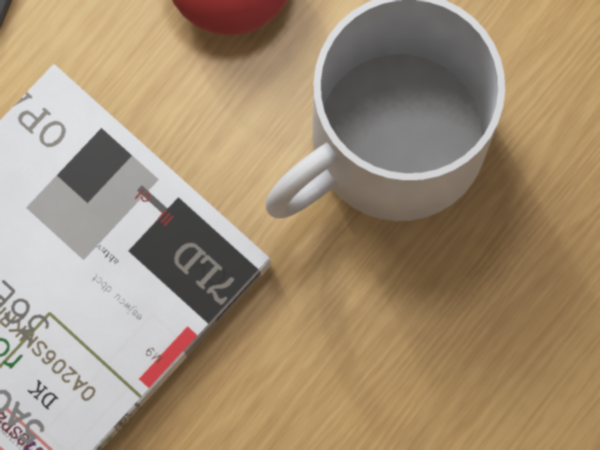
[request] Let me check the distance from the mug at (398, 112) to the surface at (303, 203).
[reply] Approx. 0.074 m.
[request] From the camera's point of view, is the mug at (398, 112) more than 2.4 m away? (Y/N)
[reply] N.
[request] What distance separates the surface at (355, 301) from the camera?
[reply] Approx. 1.180 m.
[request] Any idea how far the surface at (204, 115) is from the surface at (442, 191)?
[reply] Approx. 0.134 m.
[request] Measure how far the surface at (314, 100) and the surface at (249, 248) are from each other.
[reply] Approx. 0.103 m.
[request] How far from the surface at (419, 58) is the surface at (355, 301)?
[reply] Approx. 0.122 m.
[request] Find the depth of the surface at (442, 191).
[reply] Approx. 1.128 m.
